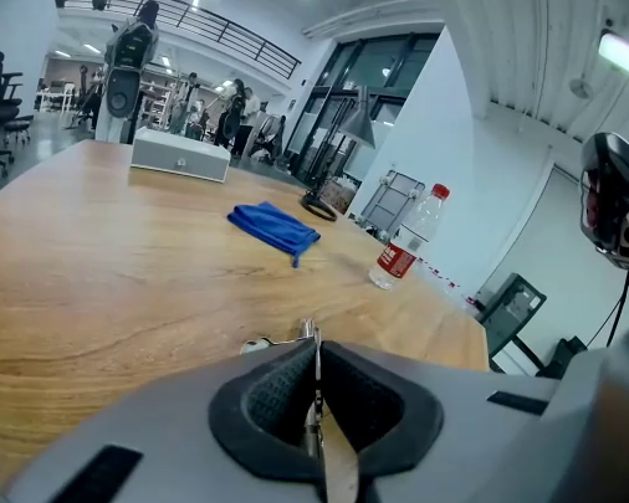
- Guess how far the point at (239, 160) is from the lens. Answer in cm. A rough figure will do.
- 372 centimetres.
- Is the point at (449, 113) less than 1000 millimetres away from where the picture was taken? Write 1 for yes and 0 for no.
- 0
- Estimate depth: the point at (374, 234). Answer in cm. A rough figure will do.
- 274 centimetres.
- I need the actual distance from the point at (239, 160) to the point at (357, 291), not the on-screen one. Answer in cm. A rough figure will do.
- 434 centimetres.
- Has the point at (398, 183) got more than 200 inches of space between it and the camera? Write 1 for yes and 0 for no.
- 0
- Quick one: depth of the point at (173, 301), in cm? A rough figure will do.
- 14 centimetres.
